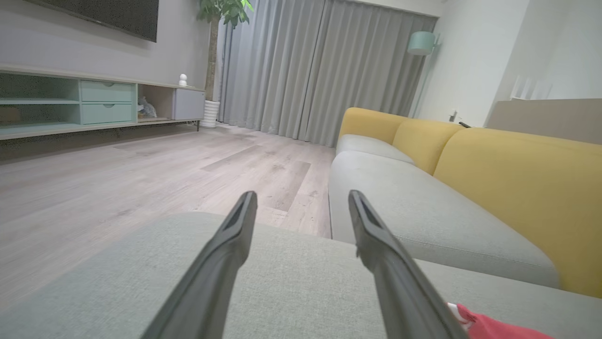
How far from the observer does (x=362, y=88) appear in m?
3.43

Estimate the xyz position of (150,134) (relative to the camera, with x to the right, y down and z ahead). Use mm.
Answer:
(-1482, -441, 2248)

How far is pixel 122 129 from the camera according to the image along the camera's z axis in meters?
2.18

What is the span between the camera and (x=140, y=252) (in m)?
0.31

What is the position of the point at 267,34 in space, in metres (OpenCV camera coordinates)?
(-0.487, -2.165, 3.399)

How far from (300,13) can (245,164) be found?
265.5 centimetres

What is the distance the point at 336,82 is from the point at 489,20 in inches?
76.56

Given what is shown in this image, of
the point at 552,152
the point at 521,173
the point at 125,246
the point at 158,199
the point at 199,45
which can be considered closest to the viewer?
the point at 125,246

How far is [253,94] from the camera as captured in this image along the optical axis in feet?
11.99

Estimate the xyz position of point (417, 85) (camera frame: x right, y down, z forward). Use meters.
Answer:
(1.715, -1.380, 3.333)

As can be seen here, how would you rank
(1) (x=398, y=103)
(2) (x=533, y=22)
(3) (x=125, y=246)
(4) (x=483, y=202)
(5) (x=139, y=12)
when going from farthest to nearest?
(1) (x=398, y=103), (5) (x=139, y=12), (2) (x=533, y=22), (4) (x=483, y=202), (3) (x=125, y=246)

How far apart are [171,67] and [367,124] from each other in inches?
93.17

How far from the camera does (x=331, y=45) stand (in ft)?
10.92

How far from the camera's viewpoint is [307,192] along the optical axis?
164.2 centimetres

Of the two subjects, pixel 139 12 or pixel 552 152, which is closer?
pixel 552 152

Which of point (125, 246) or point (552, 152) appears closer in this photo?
point (125, 246)

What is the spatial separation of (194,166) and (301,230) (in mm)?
1003

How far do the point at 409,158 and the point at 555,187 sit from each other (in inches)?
47.88

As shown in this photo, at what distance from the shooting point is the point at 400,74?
3.32 metres

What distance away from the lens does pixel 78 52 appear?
162.9 cm

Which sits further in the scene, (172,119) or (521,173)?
(172,119)

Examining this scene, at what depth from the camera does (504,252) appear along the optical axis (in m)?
0.58

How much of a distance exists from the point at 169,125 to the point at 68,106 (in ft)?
4.53
